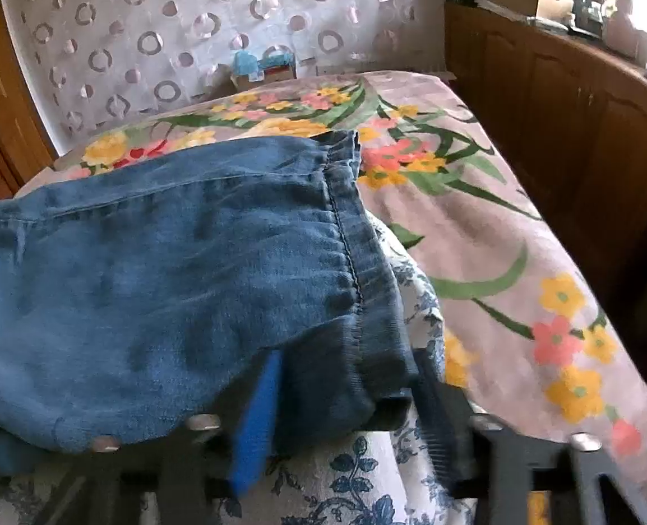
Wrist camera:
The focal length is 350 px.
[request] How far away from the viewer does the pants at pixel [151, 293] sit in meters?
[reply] 0.171
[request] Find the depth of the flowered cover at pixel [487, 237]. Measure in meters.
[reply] 0.564
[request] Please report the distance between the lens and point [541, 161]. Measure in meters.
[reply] 1.148
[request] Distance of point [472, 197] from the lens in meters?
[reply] 0.637
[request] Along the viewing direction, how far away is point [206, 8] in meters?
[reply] 1.423
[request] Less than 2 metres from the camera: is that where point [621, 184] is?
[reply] Yes.
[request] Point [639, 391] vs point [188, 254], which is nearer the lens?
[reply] point [188, 254]
